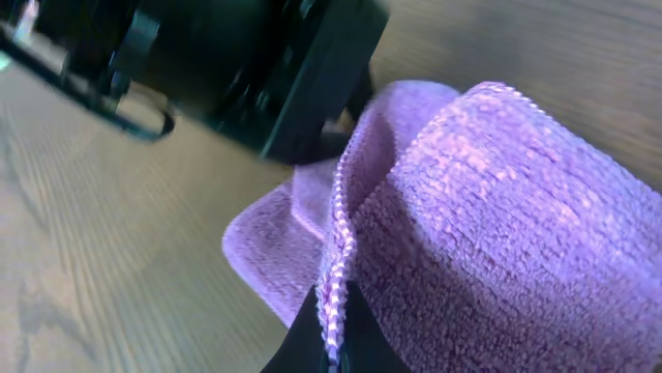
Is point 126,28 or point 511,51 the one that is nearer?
point 126,28

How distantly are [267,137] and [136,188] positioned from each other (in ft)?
0.74

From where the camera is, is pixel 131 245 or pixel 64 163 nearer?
pixel 131 245

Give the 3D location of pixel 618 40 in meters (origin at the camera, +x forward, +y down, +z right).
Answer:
(0.197, -0.085, 0.172)

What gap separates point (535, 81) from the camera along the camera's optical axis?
0.20 metres

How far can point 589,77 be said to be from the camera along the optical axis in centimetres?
19.3

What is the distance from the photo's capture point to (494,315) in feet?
0.42

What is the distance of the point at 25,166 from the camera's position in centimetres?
36.5

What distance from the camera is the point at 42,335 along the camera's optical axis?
243mm

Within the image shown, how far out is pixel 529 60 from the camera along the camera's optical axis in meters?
0.21

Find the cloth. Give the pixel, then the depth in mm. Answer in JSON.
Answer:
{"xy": [486, 228], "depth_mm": 137}

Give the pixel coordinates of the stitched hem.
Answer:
[336, 249]

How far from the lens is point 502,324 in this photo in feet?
0.42

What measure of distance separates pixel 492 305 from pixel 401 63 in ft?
0.59

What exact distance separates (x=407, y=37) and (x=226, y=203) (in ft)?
0.61

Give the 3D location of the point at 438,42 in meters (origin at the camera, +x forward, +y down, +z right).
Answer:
(0.244, -0.104, 0.080)

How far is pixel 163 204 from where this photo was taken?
0.26 metres

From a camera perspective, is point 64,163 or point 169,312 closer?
point 169,312

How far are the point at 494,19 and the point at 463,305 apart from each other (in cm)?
20.7
